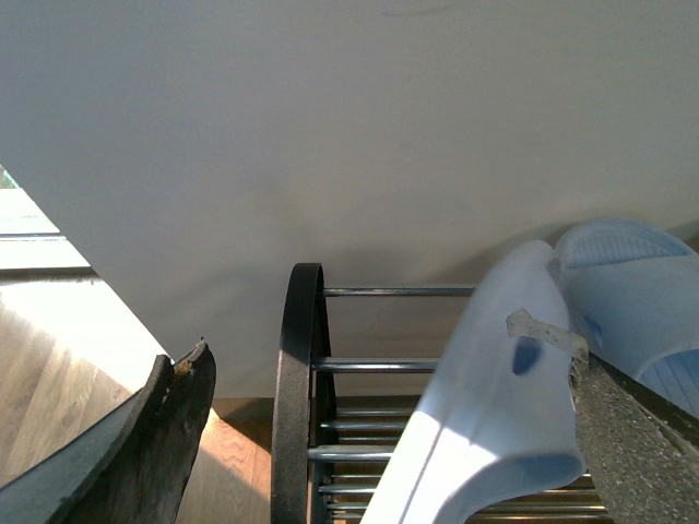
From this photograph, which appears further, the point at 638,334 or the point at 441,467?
the point at 638,334

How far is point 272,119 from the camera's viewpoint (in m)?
0.229

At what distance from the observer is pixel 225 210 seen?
0.932 feet

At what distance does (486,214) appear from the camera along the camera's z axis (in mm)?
294

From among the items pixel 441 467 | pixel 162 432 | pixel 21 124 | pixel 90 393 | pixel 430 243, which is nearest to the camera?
pixel 162 432

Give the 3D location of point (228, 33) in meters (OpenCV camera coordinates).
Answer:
(-0.054, -0.105, 0.192)

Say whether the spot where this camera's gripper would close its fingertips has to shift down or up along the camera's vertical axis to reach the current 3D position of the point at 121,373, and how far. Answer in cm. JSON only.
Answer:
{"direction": "down", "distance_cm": 17.9}

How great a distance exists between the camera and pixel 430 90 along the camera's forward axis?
21.6 cm

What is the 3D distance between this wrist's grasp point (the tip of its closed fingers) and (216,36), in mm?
170

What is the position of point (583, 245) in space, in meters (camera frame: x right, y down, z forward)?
(0.158, -0.016, 0.291)

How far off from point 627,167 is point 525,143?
75mm

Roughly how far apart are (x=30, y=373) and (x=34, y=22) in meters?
0.871

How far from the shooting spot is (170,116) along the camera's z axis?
227 millimetres

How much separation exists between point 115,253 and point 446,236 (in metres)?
0.241

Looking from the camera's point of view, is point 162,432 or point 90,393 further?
point 90,393

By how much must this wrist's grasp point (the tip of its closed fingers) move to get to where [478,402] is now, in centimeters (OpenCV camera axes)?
(4.6, 3.5, 8.2)

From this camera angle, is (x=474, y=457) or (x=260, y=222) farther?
(x=260, y=222)

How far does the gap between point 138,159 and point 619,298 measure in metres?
0.297

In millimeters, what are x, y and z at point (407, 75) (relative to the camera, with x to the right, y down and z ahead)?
(28, -93, 209)

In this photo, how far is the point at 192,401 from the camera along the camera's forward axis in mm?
86

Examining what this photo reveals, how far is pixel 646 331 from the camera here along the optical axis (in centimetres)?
23.9

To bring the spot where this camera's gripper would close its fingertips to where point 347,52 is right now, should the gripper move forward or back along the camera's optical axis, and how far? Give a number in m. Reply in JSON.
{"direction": "forward", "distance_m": 0.098}

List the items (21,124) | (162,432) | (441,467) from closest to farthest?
(162,432) → (441,467) → (21,124)

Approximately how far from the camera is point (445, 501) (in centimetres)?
16.7

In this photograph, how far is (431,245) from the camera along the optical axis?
317 millimetres

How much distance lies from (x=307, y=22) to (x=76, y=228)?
21.6 cm

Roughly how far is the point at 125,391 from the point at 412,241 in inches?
29.34
